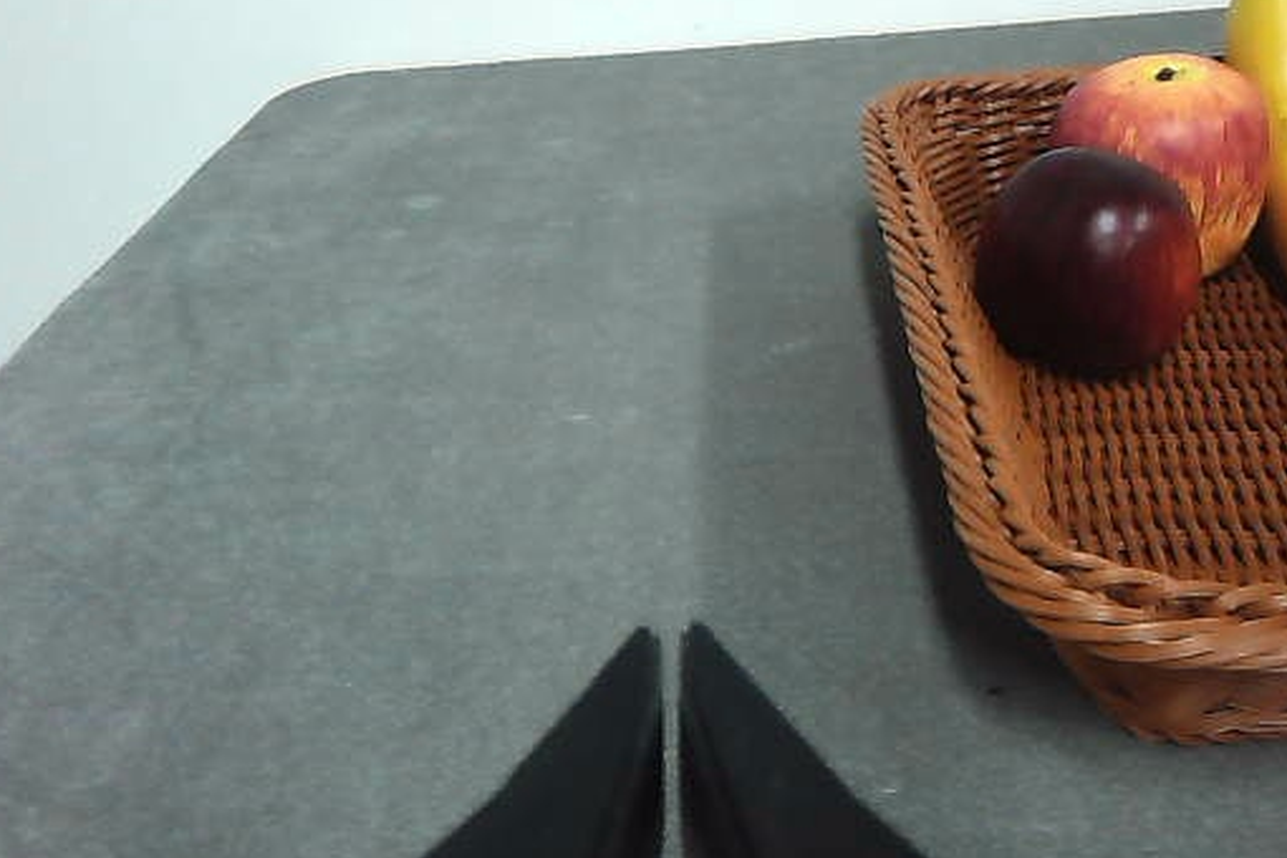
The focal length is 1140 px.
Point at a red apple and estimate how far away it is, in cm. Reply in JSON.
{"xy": [1177, 112], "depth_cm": 35.4}
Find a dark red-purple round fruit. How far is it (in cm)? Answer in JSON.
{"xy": [1088, 268], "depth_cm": 32.3}
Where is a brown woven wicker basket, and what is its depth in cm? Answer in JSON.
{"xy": [1222, 523], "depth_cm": 29.3}
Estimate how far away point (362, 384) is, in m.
0.406
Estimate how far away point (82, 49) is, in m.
0.716
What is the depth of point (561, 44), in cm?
70.4
